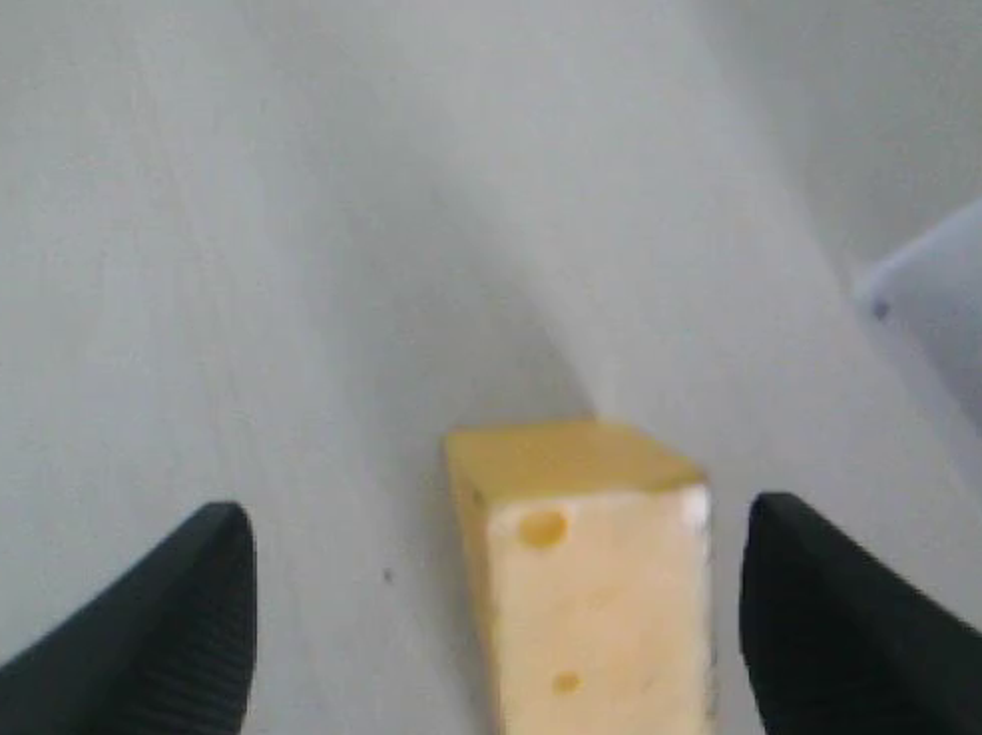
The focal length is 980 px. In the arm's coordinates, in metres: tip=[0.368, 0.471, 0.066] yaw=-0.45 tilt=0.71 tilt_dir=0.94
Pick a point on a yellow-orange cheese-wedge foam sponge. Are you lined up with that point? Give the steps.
Yellow-orange cheese-wedge foam sponge: at (602, 662)
Where the gripper would land if lowered vertically: (447, 587)
Gap right in the picture ≈ 0.019 m
Gap up in the picture ≈ -0.011 m
Picture right, in the arm's axes = (cos(yaw), sin(yaw)) = (cos(-0.45), sin(-0.45)) = (0.900, -0.435)
Picture up, in the arm's axes = (-sin(yaw), cos(yaw)) = (0.435, 0.900)
Move = gap right · picture right + gap up · picture up = 0.019 · (0.900, -0.435) + (-0.011) · (0.435, 0.900) = (0.012, -0.018) m
Goal = tip + move = (0.368, 0.471) + (0.012, -0.018) = (0.380, 0.453) m
Distance to move = √(0.012² + (-0.018)²) = 0.022 m
Lined up (within 0.02 m)? 0.022 ≥ 0.02, so no
